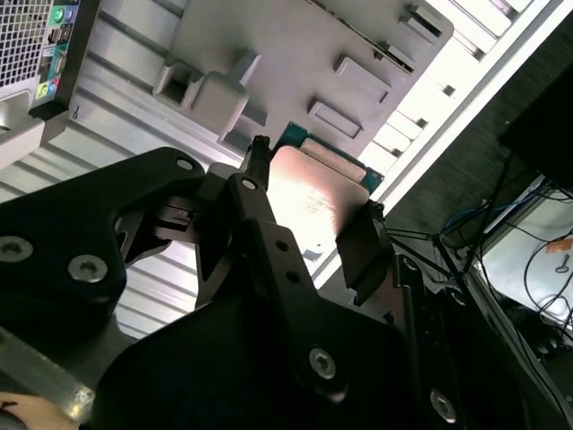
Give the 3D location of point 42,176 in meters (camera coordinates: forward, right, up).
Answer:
(0.415, -0.286, 0.043)

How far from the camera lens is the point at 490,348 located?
9.3cm

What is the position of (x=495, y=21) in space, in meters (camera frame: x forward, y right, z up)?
(0.320, 0.192, 0.175)

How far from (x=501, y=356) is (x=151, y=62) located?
0.366 metres

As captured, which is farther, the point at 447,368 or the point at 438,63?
the point at 438,63

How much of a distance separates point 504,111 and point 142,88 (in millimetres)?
1227

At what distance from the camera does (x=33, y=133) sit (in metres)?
0.312

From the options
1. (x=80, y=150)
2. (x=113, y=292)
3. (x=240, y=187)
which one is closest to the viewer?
(x=113, y=292)

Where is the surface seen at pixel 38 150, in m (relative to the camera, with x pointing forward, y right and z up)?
(0.397, -0.278, 0.072)

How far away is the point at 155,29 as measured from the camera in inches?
13.01

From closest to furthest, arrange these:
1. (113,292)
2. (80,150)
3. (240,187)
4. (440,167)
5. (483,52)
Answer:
1. (113,292)
2. (240,187)
3. (483,52)
4. (80,150)
5. (440,167)

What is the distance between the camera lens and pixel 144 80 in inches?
14.01

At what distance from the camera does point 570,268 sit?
1374mm

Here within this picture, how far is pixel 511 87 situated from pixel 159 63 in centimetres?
119.8

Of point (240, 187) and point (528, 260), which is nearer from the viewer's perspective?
point (240, 187)

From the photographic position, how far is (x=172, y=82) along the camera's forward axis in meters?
0.333

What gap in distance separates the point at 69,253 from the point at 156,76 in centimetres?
33.5

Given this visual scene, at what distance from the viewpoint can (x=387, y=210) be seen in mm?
428

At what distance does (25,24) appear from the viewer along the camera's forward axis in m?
0.255

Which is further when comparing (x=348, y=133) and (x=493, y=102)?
(x=493, y=102)

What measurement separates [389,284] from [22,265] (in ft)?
0.303

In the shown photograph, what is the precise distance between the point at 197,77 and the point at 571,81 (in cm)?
126.7

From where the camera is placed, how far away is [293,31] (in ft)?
1.060
